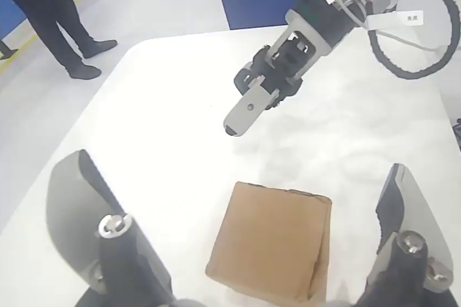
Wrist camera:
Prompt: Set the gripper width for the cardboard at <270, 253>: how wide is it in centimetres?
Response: About 8.5 centimeters, judging by the image.

